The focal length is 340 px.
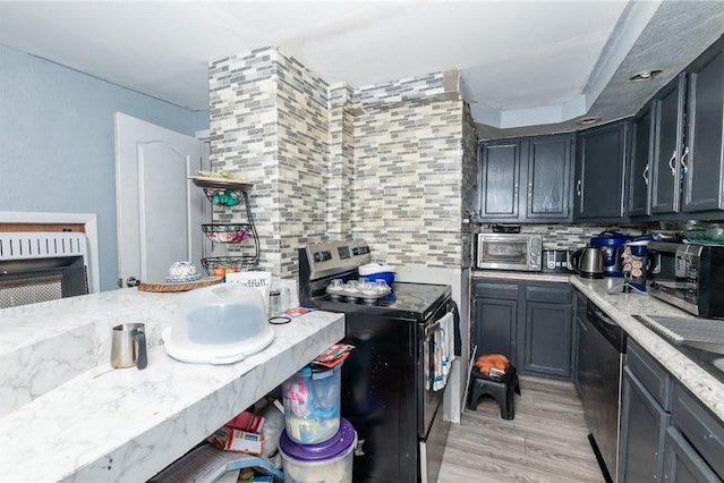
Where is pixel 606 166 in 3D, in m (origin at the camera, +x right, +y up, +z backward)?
(1.86, 0.57, -2.56)

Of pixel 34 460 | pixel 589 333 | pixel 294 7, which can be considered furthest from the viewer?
pixel 589 333

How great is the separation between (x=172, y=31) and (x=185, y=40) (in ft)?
0.25

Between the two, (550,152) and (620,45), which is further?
(550,152)

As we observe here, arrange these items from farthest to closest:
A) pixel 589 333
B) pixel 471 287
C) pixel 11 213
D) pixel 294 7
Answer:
pixel 471 287 → pixel 589 333 → pixel 11 213 → pixel 294 7

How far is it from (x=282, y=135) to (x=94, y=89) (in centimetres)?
133

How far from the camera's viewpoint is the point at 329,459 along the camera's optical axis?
134cm

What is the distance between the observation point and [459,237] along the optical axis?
2.16 metres

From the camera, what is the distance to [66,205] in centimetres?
195

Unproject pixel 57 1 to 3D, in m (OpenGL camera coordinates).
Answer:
(-1.25, 0.98, -1.38)

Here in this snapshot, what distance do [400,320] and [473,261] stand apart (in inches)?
66.0

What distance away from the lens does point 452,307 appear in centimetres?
202

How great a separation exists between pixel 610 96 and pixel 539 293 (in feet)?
4.86

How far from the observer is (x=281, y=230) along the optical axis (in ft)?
5.77

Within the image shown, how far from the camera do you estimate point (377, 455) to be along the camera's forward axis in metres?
1.57

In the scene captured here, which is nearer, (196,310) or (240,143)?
(196,310)

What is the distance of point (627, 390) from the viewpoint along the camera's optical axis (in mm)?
1448

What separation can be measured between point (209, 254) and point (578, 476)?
8.88 feet

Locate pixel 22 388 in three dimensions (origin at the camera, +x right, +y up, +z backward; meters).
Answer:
(-0.85, -0.37, -0.84)

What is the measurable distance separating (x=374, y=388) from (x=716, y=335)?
1322 millimetres

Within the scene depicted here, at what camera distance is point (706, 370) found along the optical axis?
0.97 meters

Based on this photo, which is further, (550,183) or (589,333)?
(550,183)

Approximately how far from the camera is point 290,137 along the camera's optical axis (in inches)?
71.9
